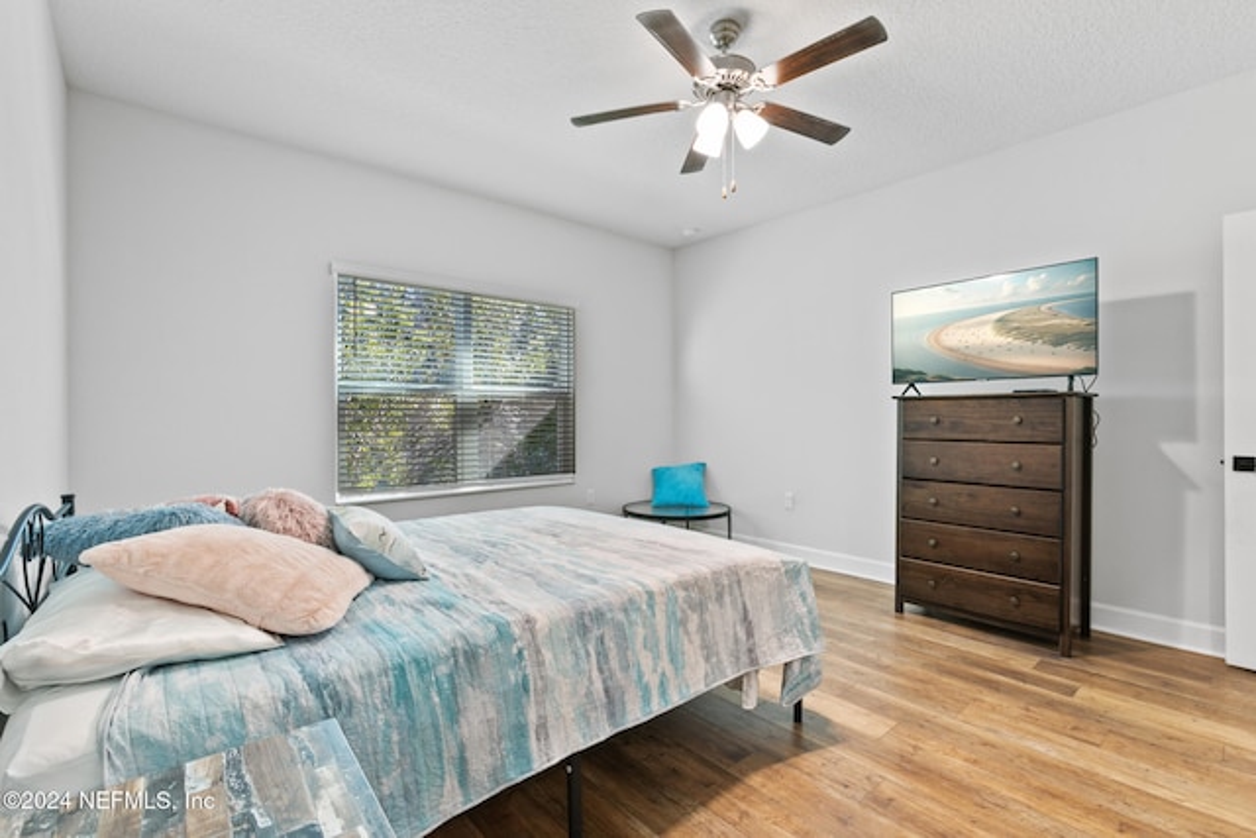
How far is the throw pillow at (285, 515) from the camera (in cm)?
184.5
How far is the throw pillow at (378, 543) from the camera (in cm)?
182.3
